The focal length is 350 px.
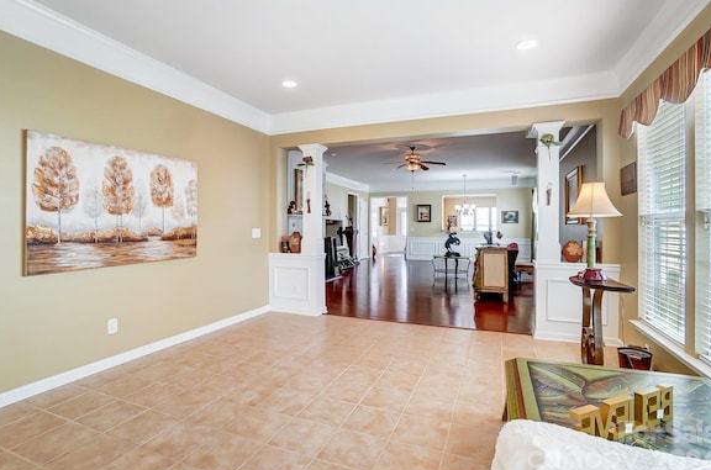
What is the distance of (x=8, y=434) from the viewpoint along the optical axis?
203 cm

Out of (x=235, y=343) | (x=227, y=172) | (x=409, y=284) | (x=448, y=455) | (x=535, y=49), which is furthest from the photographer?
(x=409, y=284)

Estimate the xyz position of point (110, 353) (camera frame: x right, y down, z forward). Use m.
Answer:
(-2.12, 1.02, 2.99)

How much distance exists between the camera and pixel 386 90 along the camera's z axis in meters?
4.04

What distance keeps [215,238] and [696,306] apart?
422 cm

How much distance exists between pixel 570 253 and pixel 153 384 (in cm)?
411

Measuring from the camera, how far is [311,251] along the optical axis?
4.82 meters

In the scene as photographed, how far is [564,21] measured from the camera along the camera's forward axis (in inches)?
104

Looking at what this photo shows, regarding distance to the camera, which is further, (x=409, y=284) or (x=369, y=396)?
(x=409, y=284)

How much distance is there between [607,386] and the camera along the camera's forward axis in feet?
5.34

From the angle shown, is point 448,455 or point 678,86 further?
point 678,86

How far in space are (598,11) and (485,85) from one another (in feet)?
4.61

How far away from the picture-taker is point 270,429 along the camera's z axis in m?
2.11

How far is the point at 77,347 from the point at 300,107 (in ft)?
11.6

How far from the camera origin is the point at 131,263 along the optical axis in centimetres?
313

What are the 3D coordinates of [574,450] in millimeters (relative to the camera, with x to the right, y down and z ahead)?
(558, 551, 904)

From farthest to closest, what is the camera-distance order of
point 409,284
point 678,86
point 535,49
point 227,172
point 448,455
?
point 409,284
point 227,172
point 535,49
point 678,86
point 448,455

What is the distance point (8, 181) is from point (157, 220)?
114 cm

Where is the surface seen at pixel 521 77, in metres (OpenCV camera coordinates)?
(1.73, -1.65, 3.65)

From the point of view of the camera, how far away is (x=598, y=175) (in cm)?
372

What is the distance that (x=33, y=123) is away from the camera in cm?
248

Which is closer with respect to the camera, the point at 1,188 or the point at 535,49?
the point at 1,188

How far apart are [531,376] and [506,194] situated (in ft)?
33.5
